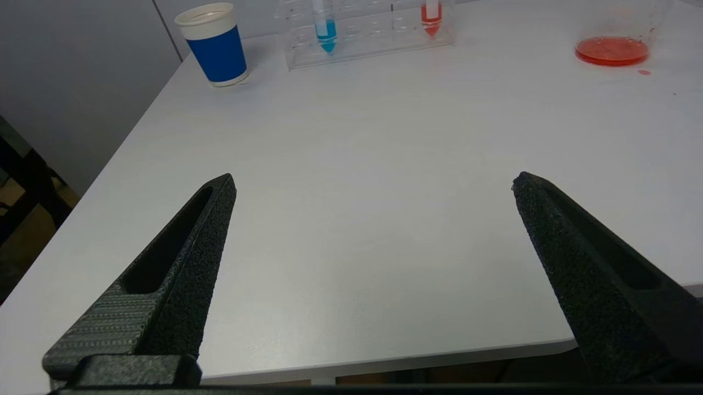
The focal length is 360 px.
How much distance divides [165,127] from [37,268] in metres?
0.215

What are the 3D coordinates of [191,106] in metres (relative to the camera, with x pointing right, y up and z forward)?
(-0.213, 0.121, 0.483)

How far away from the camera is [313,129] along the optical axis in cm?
39.3

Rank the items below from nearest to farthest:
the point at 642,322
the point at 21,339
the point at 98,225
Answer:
the point at 642,322
the point at 21,339
the point at 98,225

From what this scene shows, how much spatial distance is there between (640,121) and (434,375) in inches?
11.97

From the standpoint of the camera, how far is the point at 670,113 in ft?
1.078

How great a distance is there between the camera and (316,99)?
0.442m

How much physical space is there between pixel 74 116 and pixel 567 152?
3.023ft

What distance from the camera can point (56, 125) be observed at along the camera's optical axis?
78.0 cm

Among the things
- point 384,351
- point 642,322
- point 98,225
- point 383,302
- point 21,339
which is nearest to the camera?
point 642,322

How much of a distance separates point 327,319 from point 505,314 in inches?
4.33

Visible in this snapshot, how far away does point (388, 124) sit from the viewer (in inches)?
14.83

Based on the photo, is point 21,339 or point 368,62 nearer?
point 21,339

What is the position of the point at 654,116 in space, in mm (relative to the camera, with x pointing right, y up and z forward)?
(288, 74, 329)

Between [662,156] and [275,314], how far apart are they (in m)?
0.332

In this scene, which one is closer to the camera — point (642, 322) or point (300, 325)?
point (642, 322)

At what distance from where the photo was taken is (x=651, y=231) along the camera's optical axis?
9.46 inches

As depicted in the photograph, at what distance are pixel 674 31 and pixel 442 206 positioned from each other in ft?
1.417

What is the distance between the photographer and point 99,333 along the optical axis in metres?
0.065

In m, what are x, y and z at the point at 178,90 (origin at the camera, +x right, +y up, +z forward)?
(-0.256, 0.159, 0.533)

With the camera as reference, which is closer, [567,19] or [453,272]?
[453,272]

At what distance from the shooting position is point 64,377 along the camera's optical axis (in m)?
0.061

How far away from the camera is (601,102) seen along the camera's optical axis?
1.167ft
